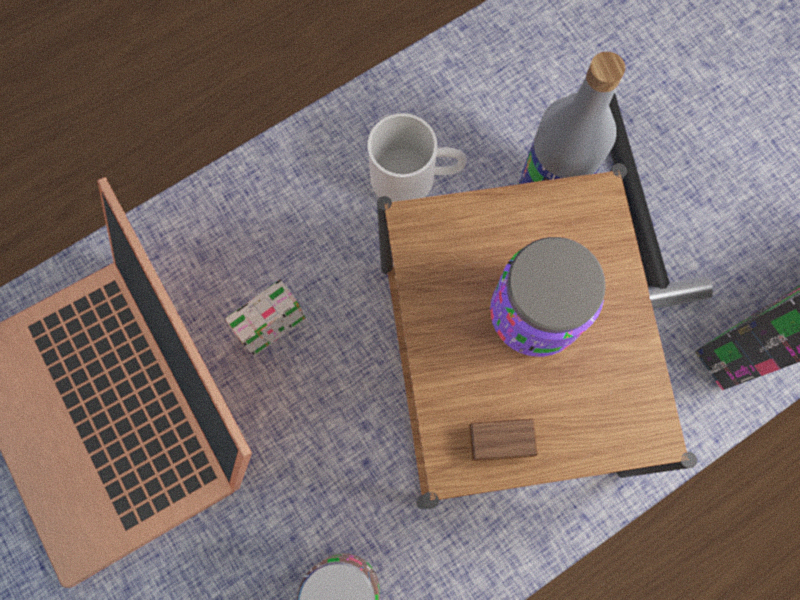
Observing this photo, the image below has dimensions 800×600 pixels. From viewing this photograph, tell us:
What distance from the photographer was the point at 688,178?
38.42 inches

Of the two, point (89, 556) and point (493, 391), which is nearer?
point (493, 391)

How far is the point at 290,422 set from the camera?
35.29 inches

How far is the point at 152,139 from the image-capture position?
201.4 cm

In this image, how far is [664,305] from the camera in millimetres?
916

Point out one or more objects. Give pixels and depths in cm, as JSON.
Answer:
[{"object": "laptop", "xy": [111, 413], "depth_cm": 88.5}, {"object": "box", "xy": [266, 317], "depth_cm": 85.6}]

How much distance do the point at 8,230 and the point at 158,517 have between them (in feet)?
4.467

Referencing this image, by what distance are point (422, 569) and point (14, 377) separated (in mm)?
506

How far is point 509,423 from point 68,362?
0.524m

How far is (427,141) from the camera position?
92.6 cm

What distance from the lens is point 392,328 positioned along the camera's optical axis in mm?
925

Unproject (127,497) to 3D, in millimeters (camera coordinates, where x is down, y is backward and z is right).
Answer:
(216, -863, -298)

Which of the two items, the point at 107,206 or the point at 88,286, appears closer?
the point at 107,206

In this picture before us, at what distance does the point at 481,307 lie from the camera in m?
0.717

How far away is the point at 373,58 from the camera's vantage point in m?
2.078

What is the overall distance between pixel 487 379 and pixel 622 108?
0.479 meters

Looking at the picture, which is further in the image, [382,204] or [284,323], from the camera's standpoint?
[284,323]

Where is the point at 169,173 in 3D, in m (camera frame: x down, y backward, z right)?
(-0.319, -1.990, -0.581)
